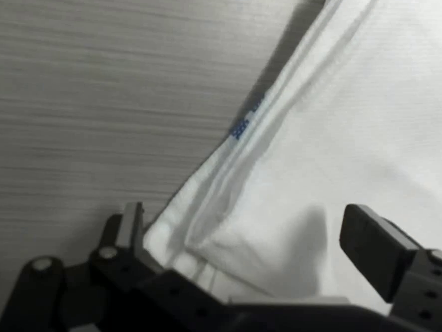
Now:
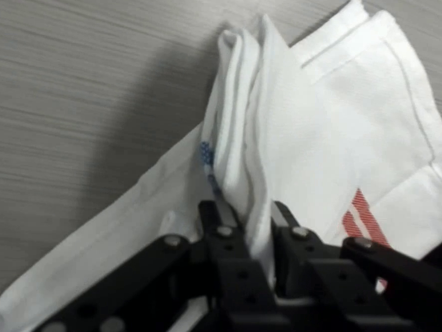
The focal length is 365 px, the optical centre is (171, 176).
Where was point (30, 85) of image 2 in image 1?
[165, 80]
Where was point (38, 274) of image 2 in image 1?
hidden
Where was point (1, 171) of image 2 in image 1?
[139, 190]
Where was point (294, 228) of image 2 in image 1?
on the gripper
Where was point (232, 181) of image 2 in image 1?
moved
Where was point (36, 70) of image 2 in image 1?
[171, 60]
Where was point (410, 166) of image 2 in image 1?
out of view
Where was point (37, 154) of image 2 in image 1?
[177, 163]
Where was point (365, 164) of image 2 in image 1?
out of view
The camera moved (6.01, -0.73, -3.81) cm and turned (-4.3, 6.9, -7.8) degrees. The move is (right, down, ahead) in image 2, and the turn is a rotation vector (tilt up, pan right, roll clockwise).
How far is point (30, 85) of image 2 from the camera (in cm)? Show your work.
In image 1: (165, 80)
Lens distortion: small
Corrected for the turn = (165, 80) rotated by (4.3, -6.9, 7.8) degrees = (136, 46)
Disparity in x = 136 - 30 = 106 px
Pixels from centre = 136 - 171 = -35 px
Depth = (focal length * move right - pixels from centre * move ahead) / disparity = (365 * 6.01 - (-35) * (-3.81)) / 106 = (2193.65 - 133.35) / 106 = 2060.3 / 106 = 19.4 cm
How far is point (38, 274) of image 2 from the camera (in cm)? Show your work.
In image 1: hidden, so can't triangulate
Estimated depth ~ 22.2 cm
